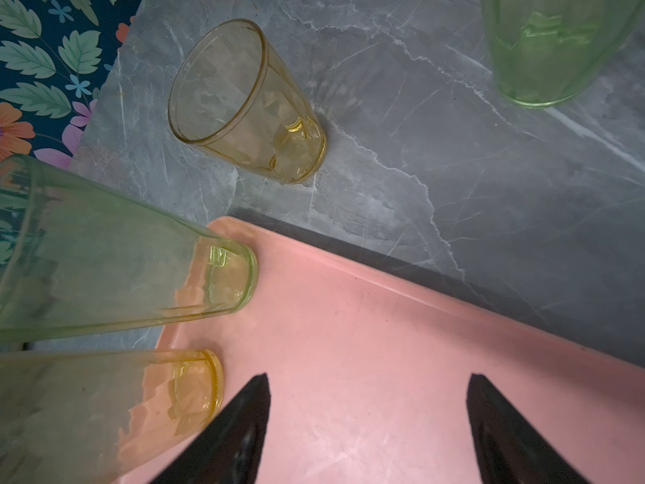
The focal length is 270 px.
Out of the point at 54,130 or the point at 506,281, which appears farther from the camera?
the point at 54,130

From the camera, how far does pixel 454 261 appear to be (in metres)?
0.169

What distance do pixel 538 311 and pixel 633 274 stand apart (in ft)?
0.163

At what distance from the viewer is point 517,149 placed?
0.161 metres

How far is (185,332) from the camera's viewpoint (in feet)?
0.923

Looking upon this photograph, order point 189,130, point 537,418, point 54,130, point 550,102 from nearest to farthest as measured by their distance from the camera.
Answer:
point 537,418
point 550,102
point 189,130
point 54,130

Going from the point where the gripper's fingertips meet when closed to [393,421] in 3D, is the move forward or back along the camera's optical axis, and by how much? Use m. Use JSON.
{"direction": "forward", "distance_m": 0.074}

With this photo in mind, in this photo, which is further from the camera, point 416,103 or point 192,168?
point 192,168

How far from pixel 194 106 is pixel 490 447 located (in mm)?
243

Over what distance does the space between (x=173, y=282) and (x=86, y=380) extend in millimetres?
60

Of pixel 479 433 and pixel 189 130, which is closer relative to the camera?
pixel 479 433

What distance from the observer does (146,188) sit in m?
0.377

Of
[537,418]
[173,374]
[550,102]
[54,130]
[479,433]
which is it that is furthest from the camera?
[54,130]

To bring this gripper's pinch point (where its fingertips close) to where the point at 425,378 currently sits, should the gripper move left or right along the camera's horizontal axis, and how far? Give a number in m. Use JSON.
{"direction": "right", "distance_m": 0.050}

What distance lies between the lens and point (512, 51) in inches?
4.99

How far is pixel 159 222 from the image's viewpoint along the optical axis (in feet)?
0.604

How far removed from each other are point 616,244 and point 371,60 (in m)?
0.224

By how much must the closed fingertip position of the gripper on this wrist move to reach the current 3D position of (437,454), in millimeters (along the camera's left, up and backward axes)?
(-53, -68, -58)

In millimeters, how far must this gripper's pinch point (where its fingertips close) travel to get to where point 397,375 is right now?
92

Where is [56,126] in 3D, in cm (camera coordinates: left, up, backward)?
(45.1, 18.9, -54.8)

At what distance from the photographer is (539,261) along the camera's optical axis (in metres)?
0.144

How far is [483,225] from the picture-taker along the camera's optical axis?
16.4 centimetres

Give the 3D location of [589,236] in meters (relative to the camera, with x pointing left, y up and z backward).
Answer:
(-0.153, 0.003, -0.133)

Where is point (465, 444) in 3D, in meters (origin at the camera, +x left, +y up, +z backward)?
(-0.081, -0.108, -0.146)

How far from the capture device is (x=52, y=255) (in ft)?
0.445

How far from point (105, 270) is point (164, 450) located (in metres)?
0.136

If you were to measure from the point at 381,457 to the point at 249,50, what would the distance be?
264 millimetres
